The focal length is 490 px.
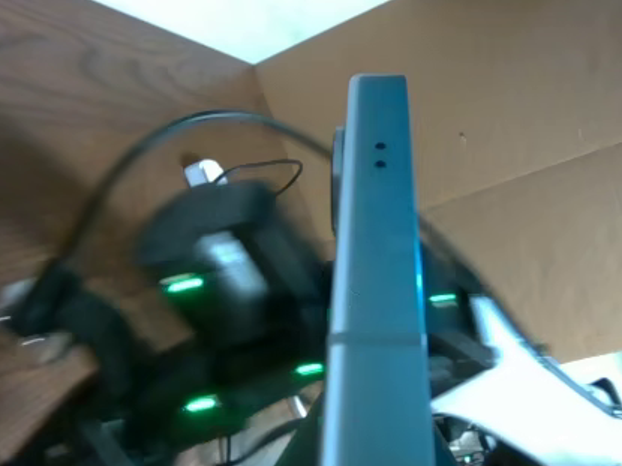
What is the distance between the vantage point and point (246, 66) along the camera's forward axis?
3.377 ft

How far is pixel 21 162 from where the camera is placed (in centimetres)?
43.5

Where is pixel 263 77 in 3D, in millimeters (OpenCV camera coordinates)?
(-99, -333, 1066)

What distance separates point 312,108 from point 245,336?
0.871 metres

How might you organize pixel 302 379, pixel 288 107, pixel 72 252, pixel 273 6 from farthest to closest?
pixel 288 107 → pixel 273 6 → pixel 72 252 → pixel 302 379

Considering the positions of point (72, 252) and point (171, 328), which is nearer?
point (72, 252)

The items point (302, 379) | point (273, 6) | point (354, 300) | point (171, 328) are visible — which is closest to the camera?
point (354, 300)

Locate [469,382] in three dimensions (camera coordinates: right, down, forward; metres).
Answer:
(0.083, 0.078, 0.245)

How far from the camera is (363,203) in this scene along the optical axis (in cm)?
9.2

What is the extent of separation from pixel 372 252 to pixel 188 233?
16.3 centimetres

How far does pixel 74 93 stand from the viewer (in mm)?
525

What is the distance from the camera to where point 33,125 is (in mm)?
461

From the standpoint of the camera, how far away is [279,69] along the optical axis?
1050 mm

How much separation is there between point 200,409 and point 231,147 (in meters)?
0.630

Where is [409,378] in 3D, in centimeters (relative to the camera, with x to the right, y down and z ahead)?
(1.4, 2.1, 6.8)

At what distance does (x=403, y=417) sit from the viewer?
2.51 inches

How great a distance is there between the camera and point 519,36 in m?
0.887

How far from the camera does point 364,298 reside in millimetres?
77

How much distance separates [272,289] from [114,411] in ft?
0.336

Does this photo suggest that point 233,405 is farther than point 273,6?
No

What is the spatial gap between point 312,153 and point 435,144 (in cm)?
26.6

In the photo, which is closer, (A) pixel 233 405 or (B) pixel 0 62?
(A) pixel 233 405

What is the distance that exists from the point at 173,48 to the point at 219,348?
2.109 ft
